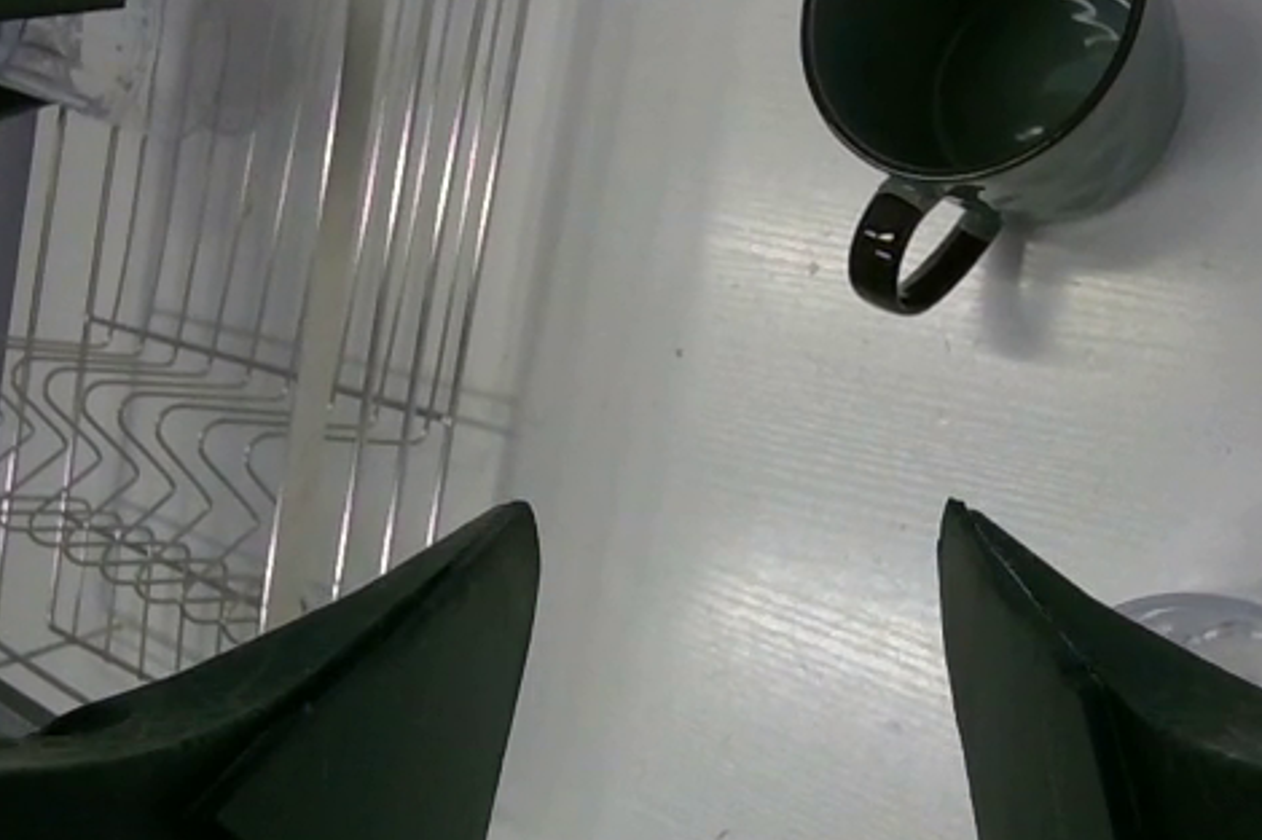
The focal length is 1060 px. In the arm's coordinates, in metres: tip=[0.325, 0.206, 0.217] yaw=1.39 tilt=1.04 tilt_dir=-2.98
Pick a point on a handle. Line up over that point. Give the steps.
Handle: pixel (900, 205)
Going straight down, the gripper lands at: (1094, 497)
Gap right in the image ≈ -0.028 m
Gap up in the image ≈ 0.077 m
Image right, in the arm's axes = (cos(yaw), sin(yaw)) = (cos(1.39), sin(1.39)) = (0.180, 0.984)
Image up, in the arm's axes = (-sin(yaw), cos(yaw)) = (-0.984, 0.180)
Move = gap right · image right + gap up · image up = -0.028 · (0.180, 0.984) + 0.077 · (-0.984, 0.180) = (-0.081, -0.014) m
New position = tip + move = (0.325, 0.206) + (-0.081, -0.014) = (0.244, 0.192) m
Length of the move = √((-0.081)² + (-0.014)²) = 0.082 m
Lined up before moving (within 0.02 m)? 0.082 ≥ 0.02, so no
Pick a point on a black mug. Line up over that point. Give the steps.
Black mug: pixel (992, 28)
Going straight down, the gripper lands at: (1094, 497)
Gap right in the image ≈ -0.027 m
Gap up in the image ≈ 0.151 m
Image right, in the arm's axes = (cos(yaw), sin(yaw)) = (cos(1.39), sin(1.39)) = (0.180, 0.984)
Image up, in the arm's axes = (-sin(yaw), cos(yaw)) = (-0.984, 0.180)
Move = gap right · image right + gap up · image up = -0.027 · (0.180, 0.984) + 0.151 · (-0.984, 0.180) = (-0.153, 0.001) m
New position = tip + move = (0.325, 0.206) + (-0.153, 0.001) = (0.172, 0.207) m
Length of the move = √((-0.153)² + 0.001²) = 0.153 m
Lined up before moving (within 0.02 m)? 0.153 ≥ 0.02, so no
